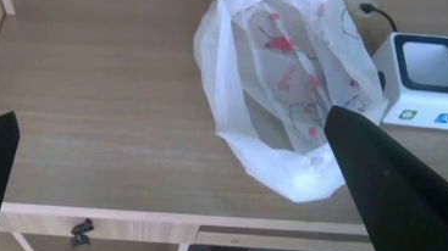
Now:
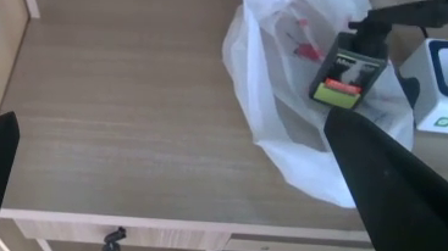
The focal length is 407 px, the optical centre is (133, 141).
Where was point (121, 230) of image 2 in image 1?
[88, 222]
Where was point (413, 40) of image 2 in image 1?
[381, 34]
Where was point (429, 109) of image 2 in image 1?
[393, 101]
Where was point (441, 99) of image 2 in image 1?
[404, 92]
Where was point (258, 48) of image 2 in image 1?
[223, 41]
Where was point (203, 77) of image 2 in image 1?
[174, 71]
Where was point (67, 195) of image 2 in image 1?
[34, 187]
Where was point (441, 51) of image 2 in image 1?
[405, 45]
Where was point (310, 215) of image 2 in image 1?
[273, 206]
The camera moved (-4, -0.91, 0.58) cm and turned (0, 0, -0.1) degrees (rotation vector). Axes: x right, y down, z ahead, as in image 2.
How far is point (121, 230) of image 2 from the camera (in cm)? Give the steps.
Match in image 1: (88, 222)
Lens distortion: small
Without the rotation = (88, 222) rotated by (0, 0, 0.1) degrees = (88, 222)
Shift in x = 88 - 121 = -33 px
Pixels from centre = 88 - 133 = -45 px
Depth = (focal length · move right - pixels from centre · move ahead) / shift = (407 · (-4) - (-45) · 0.58) / (-33) = (-1628 - (-26.1)) / (-33) = -1601.9 / (-33) = 48.5 cm
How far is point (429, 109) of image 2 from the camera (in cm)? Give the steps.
Match in image 1: (393, 101)
Lens distortion: small
Without the rotation = (393, 101) rotated by (0, 0, 0.1) degrees = (393, 101)
Shift in x = 393 - 429 = -36 px
Pixels from centre = 393 - 133 = 260 px
Depth = (focal length · move right - pixels from centre · move ahead) / shift = (407 · (-4) - 260 · 0.58) / (-36) = (-1628 - 150.8) / (-36) = -1778.8 / (-36) = 49.4 cm
